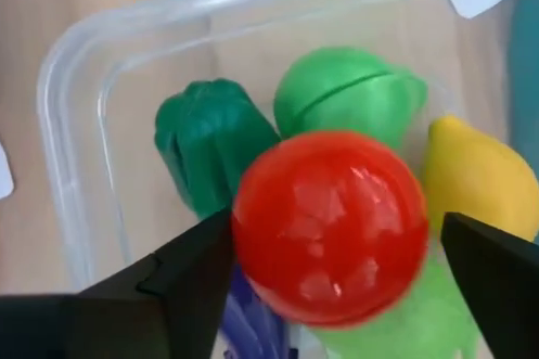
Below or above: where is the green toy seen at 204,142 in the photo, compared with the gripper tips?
In the photo, the green toy seen at 204,142 is above the gripper tips.
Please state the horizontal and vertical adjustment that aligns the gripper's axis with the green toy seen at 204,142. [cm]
You'd move 4.2 cm to the left and 2.3 cm up.
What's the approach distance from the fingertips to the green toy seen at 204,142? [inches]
0.4 in forward.
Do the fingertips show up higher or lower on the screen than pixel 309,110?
The fingertips are lower in the camera image.
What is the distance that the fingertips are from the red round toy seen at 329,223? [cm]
Estimated at 3.0 cm.
